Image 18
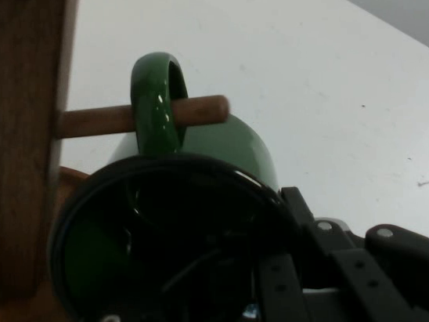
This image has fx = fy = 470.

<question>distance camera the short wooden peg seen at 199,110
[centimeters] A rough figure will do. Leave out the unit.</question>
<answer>16</answer>
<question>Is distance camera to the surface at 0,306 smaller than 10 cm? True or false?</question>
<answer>False.</answer>
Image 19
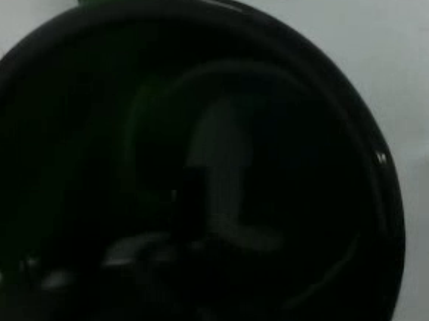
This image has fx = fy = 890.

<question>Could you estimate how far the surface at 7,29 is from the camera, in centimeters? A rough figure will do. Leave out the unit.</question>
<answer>25</answer>
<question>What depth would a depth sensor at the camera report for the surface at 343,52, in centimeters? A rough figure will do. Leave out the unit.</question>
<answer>23</answer>
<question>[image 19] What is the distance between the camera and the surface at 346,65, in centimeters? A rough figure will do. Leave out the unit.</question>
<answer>23</answer>
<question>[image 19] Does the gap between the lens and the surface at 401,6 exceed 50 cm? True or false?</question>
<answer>False.</answer>
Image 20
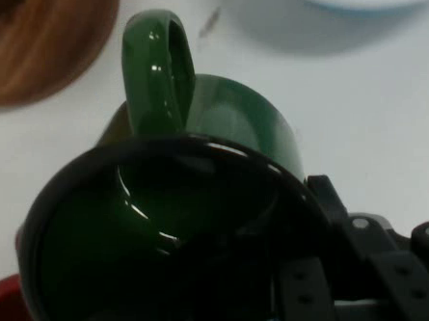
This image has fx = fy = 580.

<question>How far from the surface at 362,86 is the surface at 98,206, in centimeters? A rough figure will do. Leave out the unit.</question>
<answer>19</answer>
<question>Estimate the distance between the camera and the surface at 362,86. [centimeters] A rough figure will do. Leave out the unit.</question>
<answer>32</answer>
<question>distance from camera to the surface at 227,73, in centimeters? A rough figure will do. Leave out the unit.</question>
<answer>33</answer>
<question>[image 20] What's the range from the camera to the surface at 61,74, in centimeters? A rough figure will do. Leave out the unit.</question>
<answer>34</answer>
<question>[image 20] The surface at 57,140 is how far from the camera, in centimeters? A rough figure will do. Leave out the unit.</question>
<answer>35</answer>
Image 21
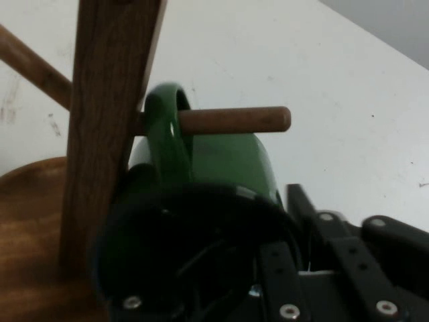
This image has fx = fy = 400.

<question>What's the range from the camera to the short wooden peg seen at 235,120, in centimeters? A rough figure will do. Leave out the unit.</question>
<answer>15</answer>
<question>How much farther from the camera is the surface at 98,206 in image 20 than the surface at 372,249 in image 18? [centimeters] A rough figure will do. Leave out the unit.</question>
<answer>4</answer>
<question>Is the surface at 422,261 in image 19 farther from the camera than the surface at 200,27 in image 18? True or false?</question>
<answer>False.</answer>
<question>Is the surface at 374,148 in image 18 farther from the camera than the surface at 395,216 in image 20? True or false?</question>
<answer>True.</answer>
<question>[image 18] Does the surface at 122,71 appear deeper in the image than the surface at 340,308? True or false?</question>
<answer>True.</answer>
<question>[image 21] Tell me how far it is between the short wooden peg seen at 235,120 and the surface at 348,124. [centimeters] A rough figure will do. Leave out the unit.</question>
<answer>33</answer>
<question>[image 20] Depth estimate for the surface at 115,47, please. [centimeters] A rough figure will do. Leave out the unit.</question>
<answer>35</answer>
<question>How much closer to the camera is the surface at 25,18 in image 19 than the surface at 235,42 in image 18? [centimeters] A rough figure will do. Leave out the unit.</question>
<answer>22</answer>
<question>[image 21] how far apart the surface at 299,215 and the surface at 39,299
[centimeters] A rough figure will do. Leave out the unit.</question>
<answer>16</answer>
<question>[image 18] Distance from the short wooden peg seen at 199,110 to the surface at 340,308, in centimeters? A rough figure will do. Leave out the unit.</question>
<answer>8</answer>
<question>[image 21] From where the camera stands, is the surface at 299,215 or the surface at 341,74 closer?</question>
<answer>surface at 299,215</answer>
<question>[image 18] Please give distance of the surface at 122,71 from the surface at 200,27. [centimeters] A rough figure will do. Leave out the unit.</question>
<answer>12</answer>
